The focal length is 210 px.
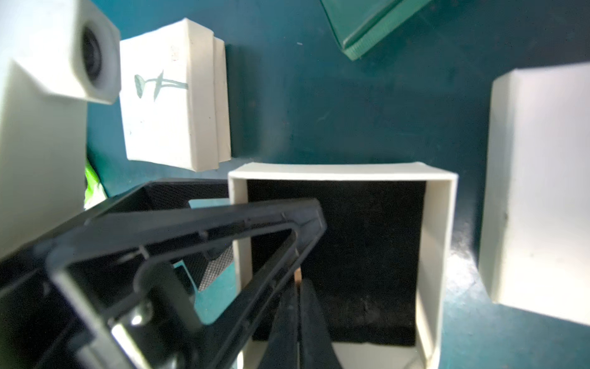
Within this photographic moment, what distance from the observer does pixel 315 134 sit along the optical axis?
0.445 ft

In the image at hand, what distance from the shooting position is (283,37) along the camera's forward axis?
133 millimetres

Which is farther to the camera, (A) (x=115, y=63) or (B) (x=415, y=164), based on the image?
(B) (x=415, y=164)

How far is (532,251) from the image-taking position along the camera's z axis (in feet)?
0.270

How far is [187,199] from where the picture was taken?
11.6cm

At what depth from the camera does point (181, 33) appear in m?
0.125

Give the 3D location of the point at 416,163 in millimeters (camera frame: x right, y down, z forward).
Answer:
(64, -10, 112)

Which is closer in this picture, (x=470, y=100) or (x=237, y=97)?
(x=470, y=100)

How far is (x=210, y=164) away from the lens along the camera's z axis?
15.2 cm

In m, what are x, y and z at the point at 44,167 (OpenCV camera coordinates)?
(-0.096, -0.006, 0.079)

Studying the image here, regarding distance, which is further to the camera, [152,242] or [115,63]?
[115,63]

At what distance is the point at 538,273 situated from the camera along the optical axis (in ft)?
0.272

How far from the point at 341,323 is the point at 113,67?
0.543 feet

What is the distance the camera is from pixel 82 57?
2.84 inches

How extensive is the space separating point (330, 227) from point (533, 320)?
0.339 feet

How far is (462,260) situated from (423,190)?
0.042 metres

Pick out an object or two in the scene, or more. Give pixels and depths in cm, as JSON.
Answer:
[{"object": "lift-off lid box", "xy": [436, 244], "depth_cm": 9.8}, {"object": "table", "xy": [318, 110], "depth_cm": 13.2}]

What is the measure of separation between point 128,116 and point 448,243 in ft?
0.737
